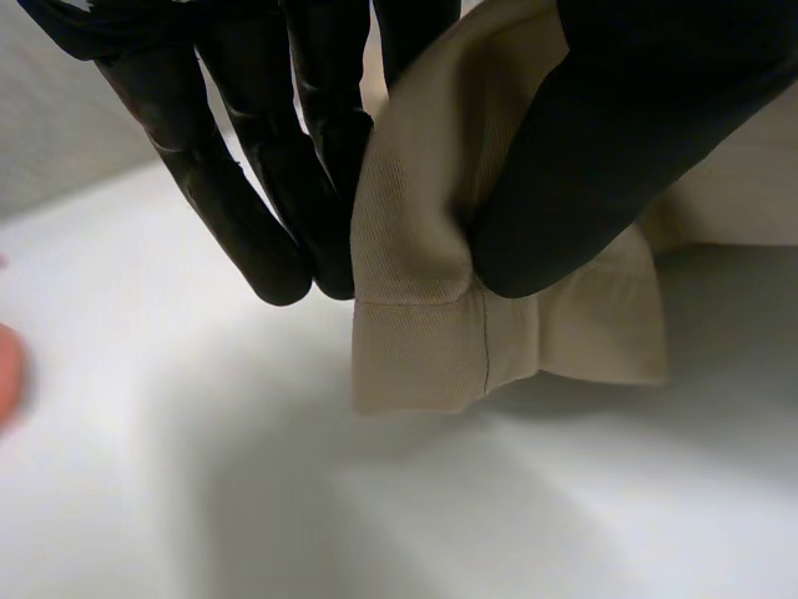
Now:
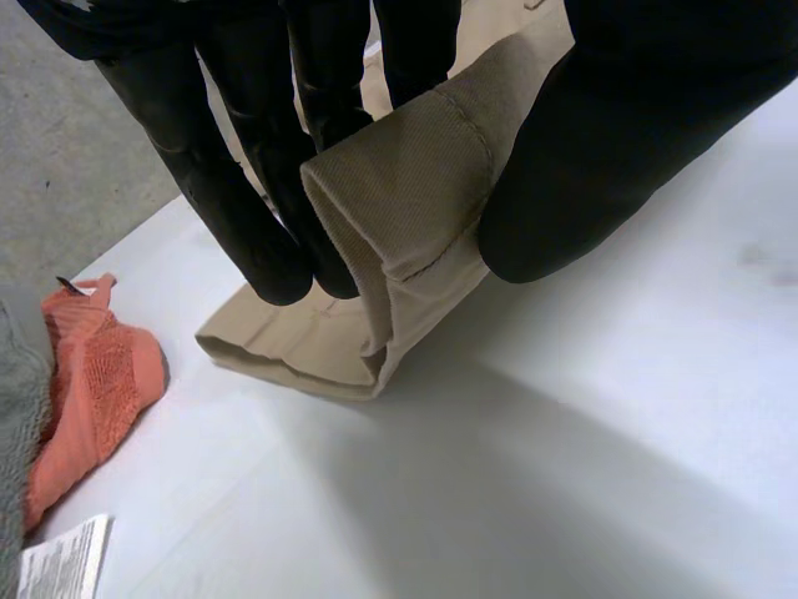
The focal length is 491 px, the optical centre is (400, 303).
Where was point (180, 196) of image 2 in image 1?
[110, 183]
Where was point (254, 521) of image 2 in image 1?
out of view
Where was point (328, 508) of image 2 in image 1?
out of view
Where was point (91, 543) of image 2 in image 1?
out of view
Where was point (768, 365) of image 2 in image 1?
out of view
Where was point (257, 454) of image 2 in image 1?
[117, 543]
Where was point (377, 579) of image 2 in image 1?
out of view
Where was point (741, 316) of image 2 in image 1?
[772, 472]
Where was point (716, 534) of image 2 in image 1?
out of view
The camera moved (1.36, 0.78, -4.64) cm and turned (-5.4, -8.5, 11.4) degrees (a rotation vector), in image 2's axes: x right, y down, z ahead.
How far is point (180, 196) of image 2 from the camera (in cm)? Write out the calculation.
In image 1: (110, 183)
Lens distortion: small
Without the rotation = (110, 183) rotated by (5.4, 8.5, -11.4) degrees = (175, 194)
Disparity in x = 175 - 180 = -5 px, too small to triangulate
Depth by eye ≈ 65.3 cm
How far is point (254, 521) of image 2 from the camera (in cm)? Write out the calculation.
In image 1: out of view, so can't triangulate
Depth by eye ≈ 19.8 cm
